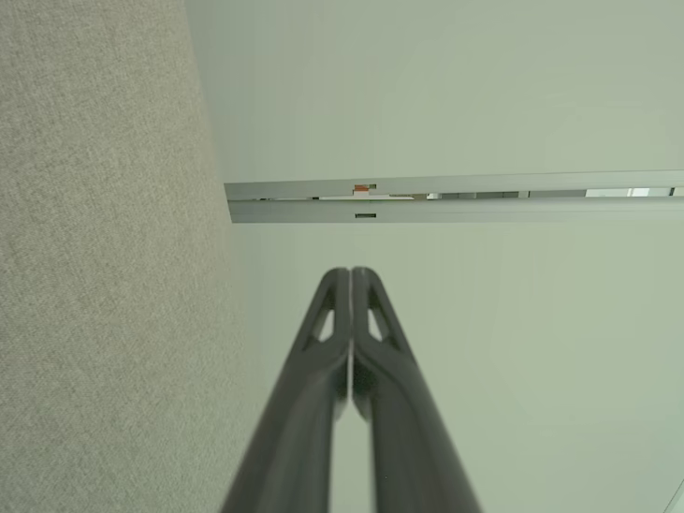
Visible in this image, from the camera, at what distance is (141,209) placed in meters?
0.277

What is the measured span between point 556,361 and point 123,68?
881 mm

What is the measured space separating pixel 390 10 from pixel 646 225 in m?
0.517

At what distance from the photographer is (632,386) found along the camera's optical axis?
0.907 metres

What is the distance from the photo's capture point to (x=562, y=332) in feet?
2.759

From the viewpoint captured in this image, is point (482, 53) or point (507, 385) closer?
point (482, 53)

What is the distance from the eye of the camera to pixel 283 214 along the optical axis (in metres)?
0.758

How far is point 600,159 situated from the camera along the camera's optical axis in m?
0.667

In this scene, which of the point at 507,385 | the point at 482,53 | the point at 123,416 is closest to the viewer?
the point at 123,416

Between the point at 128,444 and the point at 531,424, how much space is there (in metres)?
0.931

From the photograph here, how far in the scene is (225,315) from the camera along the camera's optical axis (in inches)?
16.41

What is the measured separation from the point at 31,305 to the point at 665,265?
0.879 m

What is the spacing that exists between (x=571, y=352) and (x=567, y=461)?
0.351m

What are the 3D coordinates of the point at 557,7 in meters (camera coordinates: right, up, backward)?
(0.274, 0.317, -0.568)

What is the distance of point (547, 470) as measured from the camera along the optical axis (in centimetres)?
106.0

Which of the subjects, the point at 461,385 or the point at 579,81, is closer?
the point at 579,81

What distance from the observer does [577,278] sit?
77.7 centimetres

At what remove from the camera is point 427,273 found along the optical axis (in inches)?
31.12

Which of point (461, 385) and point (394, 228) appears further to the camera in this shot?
point (461, 385)

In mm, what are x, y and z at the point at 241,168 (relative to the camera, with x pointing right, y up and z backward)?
(-158, 141, -721)

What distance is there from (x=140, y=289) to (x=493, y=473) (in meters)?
1.058

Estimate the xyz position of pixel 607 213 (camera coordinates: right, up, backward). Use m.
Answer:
(0.417, 0.068, -0.709)

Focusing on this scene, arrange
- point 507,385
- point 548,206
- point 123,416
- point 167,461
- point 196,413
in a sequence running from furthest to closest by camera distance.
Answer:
point 507,385
point 548,206
point 196,413
point 167,461
point 123,416
